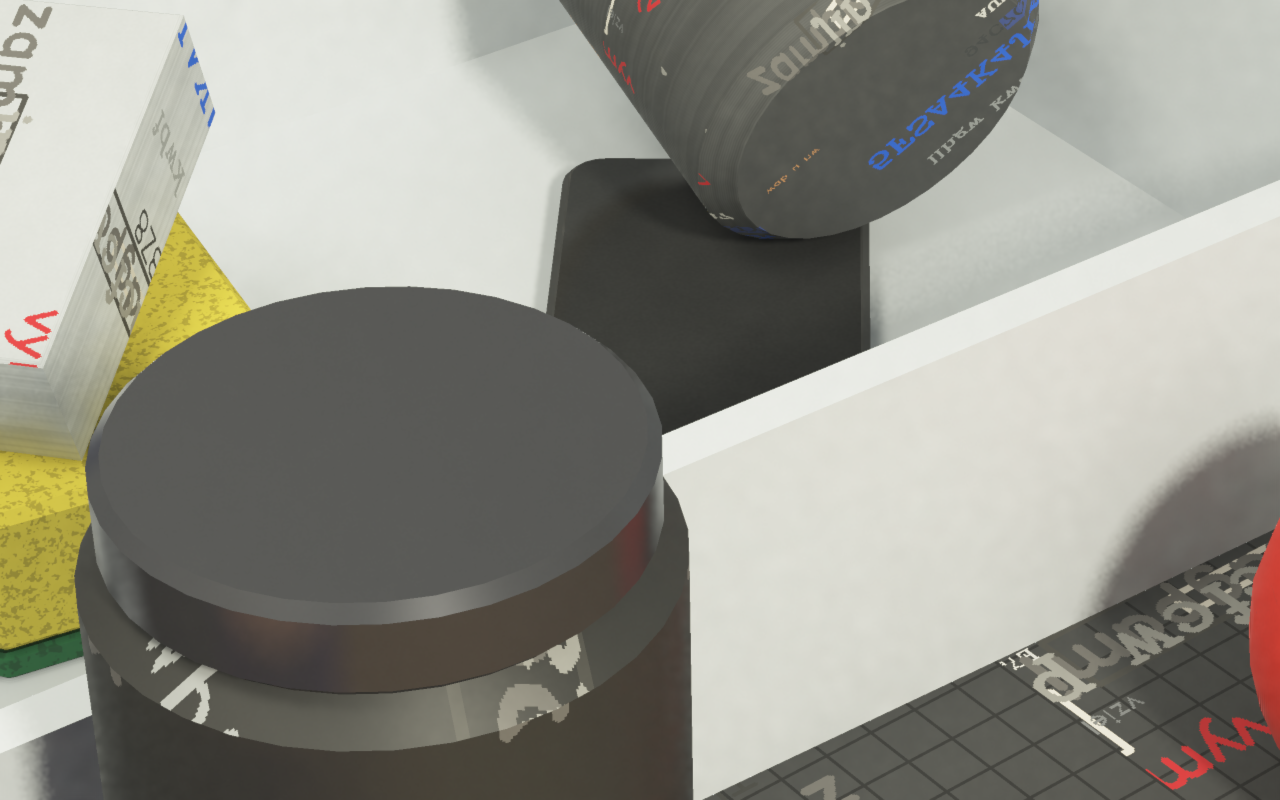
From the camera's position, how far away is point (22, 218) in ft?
2.183

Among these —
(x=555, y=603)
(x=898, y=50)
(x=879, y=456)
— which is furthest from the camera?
(x=898, y=50)

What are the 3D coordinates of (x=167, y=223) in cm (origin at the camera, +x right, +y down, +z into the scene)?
(-9.2, -3.4, 69.7)

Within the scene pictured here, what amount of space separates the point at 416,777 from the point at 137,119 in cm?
24.2

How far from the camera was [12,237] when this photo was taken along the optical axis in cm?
66.3

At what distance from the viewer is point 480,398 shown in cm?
49.4

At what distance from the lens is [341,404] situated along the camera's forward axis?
494 mm

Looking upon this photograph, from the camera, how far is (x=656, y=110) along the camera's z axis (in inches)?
29.51

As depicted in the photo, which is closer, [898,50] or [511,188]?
[898,50]

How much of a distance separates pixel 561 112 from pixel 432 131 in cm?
3.1

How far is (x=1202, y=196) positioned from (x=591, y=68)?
6.15 inches

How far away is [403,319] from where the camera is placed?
51.1cm

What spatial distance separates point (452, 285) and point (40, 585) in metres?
0.150

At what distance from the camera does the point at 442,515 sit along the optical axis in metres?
0.472

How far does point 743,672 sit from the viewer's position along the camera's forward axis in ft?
2.090

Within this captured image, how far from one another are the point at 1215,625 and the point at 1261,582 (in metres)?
0.068

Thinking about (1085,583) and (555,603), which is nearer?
(555,603)

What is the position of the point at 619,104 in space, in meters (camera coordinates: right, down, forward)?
(-0.005, -0.070, 0.848)

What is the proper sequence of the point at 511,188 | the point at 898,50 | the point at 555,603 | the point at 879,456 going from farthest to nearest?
the point at 511,188
the point at 898,50
the point at 879,456
the point at 555,603

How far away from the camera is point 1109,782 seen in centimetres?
64.9

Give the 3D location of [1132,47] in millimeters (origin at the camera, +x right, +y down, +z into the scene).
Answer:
(109, -78, 796)

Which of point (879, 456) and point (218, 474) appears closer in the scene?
point (218, 474)

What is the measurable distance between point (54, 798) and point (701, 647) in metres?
0.125
